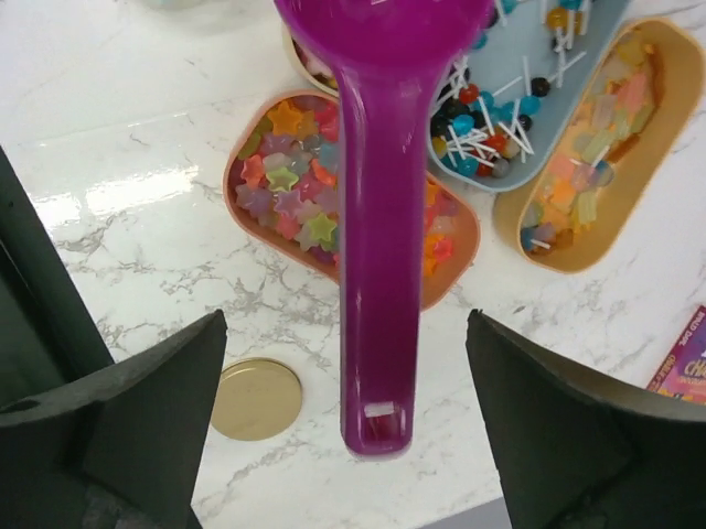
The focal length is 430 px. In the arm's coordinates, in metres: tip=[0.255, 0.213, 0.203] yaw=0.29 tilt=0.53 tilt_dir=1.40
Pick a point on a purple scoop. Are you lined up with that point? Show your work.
Purple scoop: pixel (388, 50)
Going straight down, the gripper lands at: (345, 325)
Error right in the picture ≈ 0.004 m
Error up in the picture ≈ 0.083 m
Picture right, in the arm's axes = (cos(yaw), sin(yaw)) = (cos(0.29), sin(0.29)) = (0.958, 0.286)
Picture up, in the arm's axes = (-sin(yaw), cos(yaw)) = (-0.286, 0.958)
Move = error right × picture right + error up × picture up = 0.004 × (0.958, 0.286) + 0.083 × (-0.286, 0.958) = (-0.020, 0.081) m
New position = tip + move = (0.255, 0.213) + (-0.020, 0.081) = (0.235, 0.294) m
Distance to move = √((-0.020)² + 0.081²) = 0.083 m
Lined up (within 0.02 m)? 0.083 ≥ 0.02, so no
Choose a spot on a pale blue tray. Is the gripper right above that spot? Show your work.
Pale blue tray: pixel (496, 65)
Going straight down, the gripper lands at: (345, 325)
Error right in the picture ≈ 0.160 m
Error up in the picture ≈ 0.090 m
Picture right, in the arm's axes = (cos(yaw), sin(yaw)) = (cos(0.29), sin(0.29)) = (0.958, 0.286)
Picture up, in the arm's axes = (-sin(yaw), cos(yaw)) = (-0.286, 0.958)
Move = error right × picture right + error up × picture up = 0.160 × (0.958, 0.286) + 0.090 × (-0.286, 0.958) = (0.128, 0.132) m
New position = tip + move = (0.255, 0.213) + (0.128, 0.132) = (0.383, 0.345) m
Distance to move = √(0.128² + 0.132²) = 0.184 m
Lined up (within 0.02 m)? 0.184 ≥ 0.02, so no
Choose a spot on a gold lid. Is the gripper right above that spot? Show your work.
Gold lid: pixel (258, 397)
Going straight down, the gripper lands at: (345, 325)
Error right in the picture ≈ -0.032 m
Error up in the picture ≈ -0.175 m
Picture right, in the arm's axes = (cos(yaw), sin(yaw)) = (cos(0.29), sin(0.29)) = (0.958, 0.286)
Picture up, in the arm's axes = (-sin(yaw), cos(yaw)) = (-0.286, 0.958)
Move = error right × picture right + error up × picture up = -0.032 × (0.958, 0.286) + (-0.175) × (-0.286, 0.958) = (0.019, -0.177) m
New position = tip + move = (0.255, 0.213) + (0.019, -0.177) = (0.274, 0.036) m
Distance to move = √(0.019² + (-0.177)²) = 0.178 m
Lined up (within 0.02 m)? 0.178 ≥ 0.02, so no
